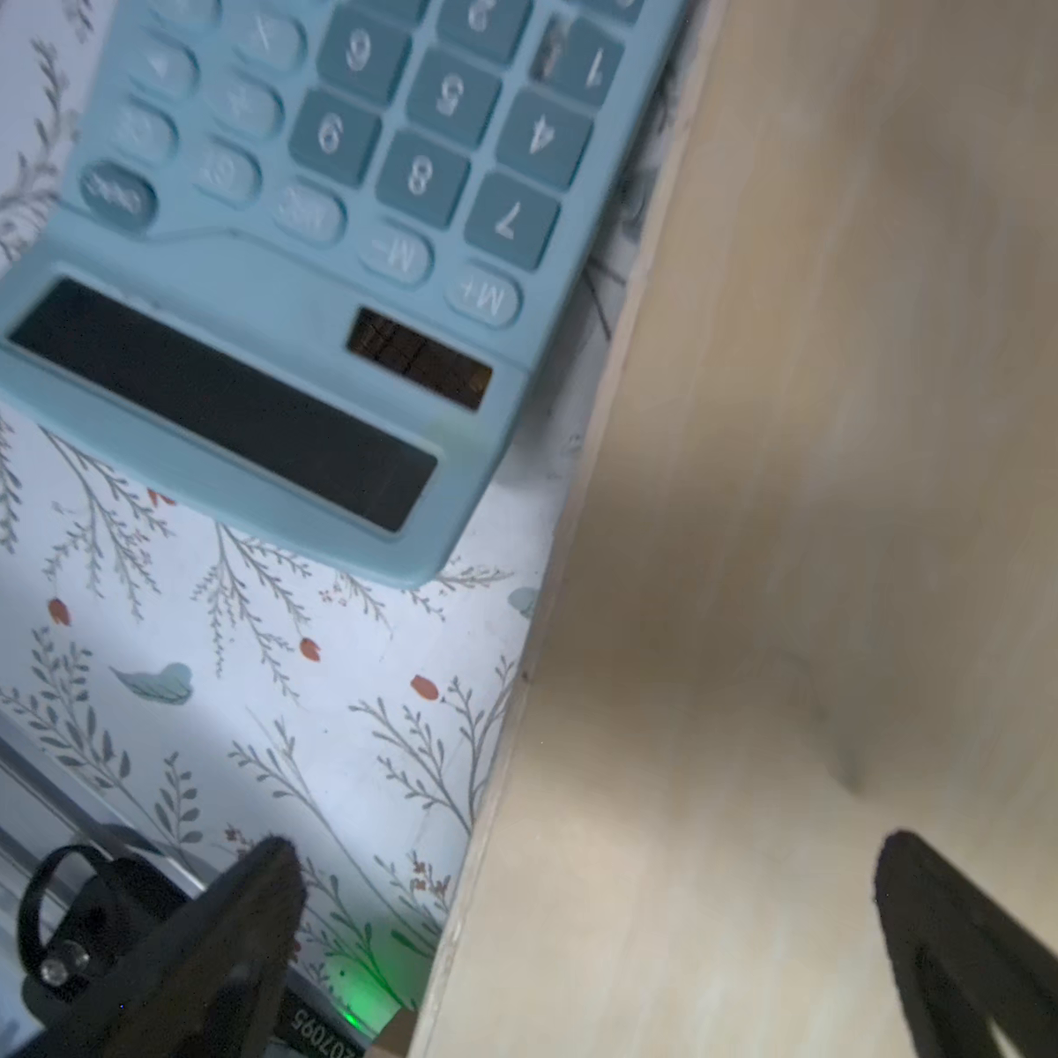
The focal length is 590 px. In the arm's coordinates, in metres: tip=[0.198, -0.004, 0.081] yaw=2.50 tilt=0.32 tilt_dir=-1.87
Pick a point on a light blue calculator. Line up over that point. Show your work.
Light blue calculator: at (275, 314)
Spot straight below the gripper: (593, 802)
Error right in the image ≈ -0.075 m
Error up in the image ≈ 0.087 m
Image right, in the arm's axes = (cos(yaw), sin(yaw)) = (cos(2.50), sin(2.50)) = (-0.801, 0.598)
Image up, in the arm's axes = (-sin(yaw), cos(yaw)) = (-0.598, -0.801)
Move = error right × image right + error up × image up = -0.075 × (-0.801, 0.598) + 0.087 × (-0.598, -0.801) = (0.008, -0.115) m
New position = tip + move = (0.198, -0.004) + (0.008, -0.115) = (0.206, -0.119) m
Distance to move = √(0.008² + (-0.115)²) = 0.115 m
Lined up before moving (within 0.02 m)? 0.115 ≥ 0.02, so no
